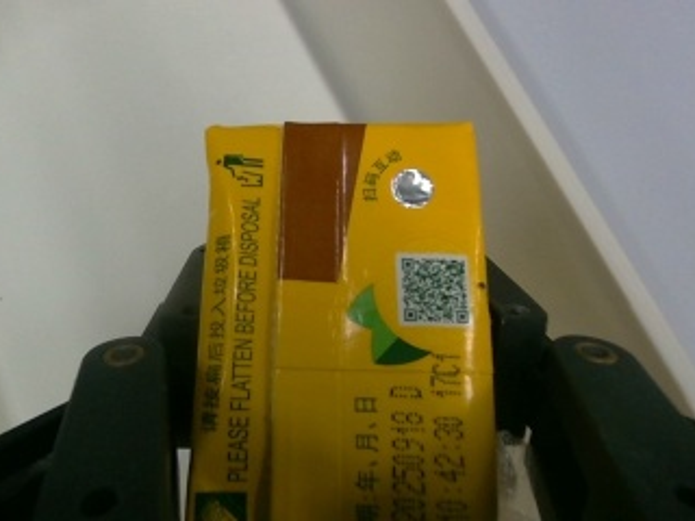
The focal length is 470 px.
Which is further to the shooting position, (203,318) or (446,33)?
(446,33)

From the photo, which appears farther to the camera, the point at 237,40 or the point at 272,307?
the point at 237,40

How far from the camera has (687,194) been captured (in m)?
0.188

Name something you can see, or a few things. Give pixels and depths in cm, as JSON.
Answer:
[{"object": "drink carton", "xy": [350, 326], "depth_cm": 7.1}, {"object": "tub wall", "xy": [389, 66], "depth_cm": 19.3}]

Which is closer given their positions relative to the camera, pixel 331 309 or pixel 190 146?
pixel 331 309

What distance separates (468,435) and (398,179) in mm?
40

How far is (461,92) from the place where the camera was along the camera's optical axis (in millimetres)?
193

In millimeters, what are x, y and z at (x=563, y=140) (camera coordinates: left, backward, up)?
(-83, -191, 47)

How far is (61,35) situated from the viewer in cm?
19.6

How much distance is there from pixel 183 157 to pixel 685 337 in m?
0.200

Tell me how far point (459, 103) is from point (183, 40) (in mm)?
119

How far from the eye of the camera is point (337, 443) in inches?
2.66

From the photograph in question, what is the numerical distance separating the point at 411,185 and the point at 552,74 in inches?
6.00

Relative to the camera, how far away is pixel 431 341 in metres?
0.072

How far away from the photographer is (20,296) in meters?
0.179

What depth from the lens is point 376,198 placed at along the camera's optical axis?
75mm

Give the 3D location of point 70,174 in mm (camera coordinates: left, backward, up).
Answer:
(116, -187, 36)

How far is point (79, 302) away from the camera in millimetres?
178
